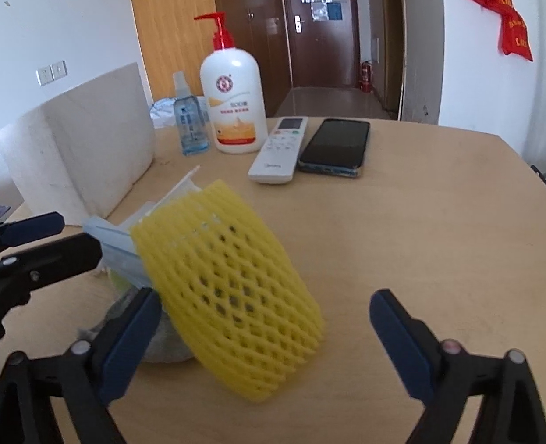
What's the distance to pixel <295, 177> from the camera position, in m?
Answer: Around 0.304 metres.
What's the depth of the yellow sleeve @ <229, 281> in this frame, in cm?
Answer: Around 12.2 centimetres.
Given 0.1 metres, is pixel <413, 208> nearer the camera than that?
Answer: No.
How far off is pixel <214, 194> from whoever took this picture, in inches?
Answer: Around 5.2 inches.
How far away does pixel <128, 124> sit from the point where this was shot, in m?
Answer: Around 0.308 metres.
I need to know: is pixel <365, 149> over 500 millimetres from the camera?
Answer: No.
